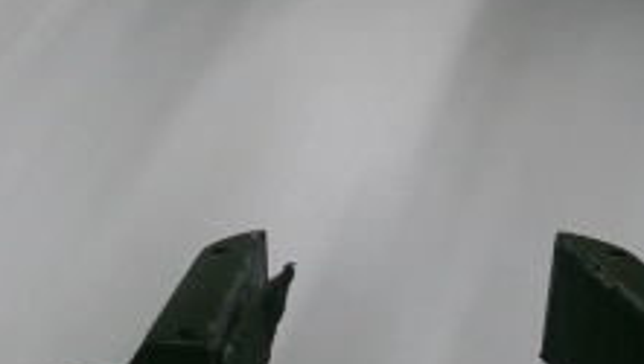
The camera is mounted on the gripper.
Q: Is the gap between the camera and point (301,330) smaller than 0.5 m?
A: yes
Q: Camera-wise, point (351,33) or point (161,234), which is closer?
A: point (161,234)
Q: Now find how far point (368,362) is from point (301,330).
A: 0.025 m
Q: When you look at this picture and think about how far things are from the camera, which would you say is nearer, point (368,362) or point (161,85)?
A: point (368,362)
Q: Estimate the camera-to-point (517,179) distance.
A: 0.246 m
